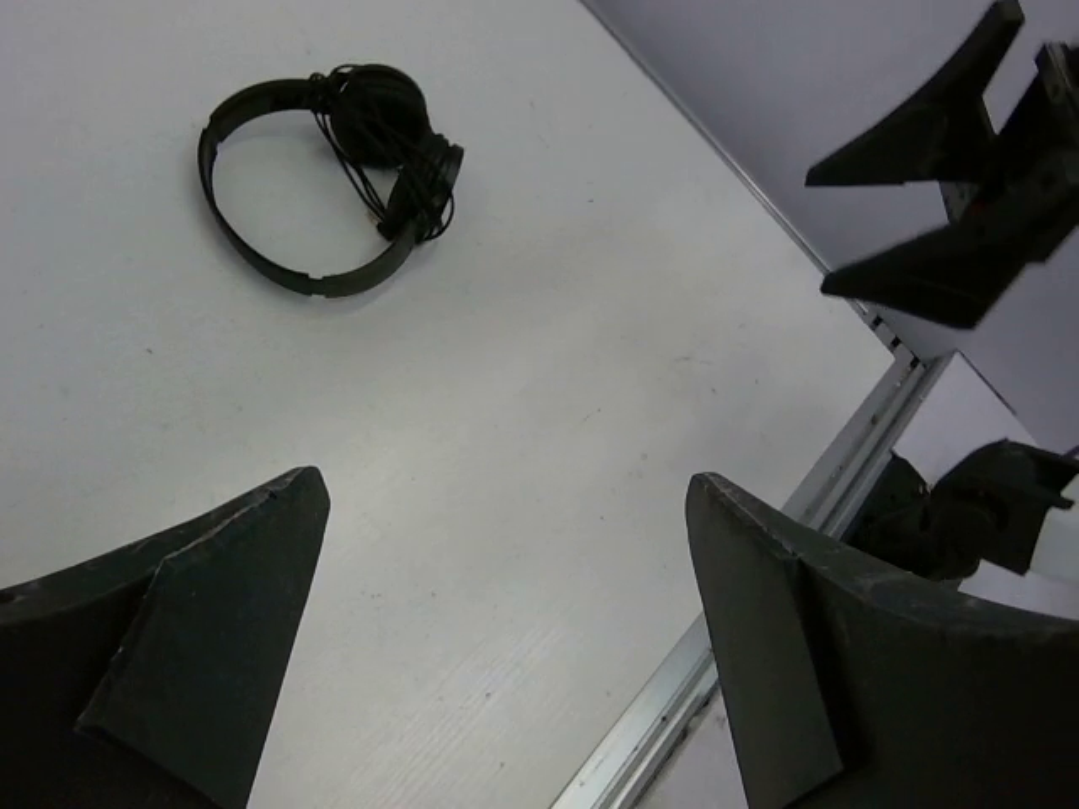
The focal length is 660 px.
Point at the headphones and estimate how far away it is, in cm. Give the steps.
Location: (380, 115)
Edge pixels: (266, 83), (397, 267)
Apparent size = sqrt((397 - 266)^2 + (267 - 83)^2) = 226 px
Actual size ≈ 16.1 cm
Distance from the camera = focal length * actual size / apparent size = 660 * 16.1 / 226 = 47.0 cm
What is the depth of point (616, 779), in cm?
39.2
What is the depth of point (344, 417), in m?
0.416
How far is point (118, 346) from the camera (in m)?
0.379
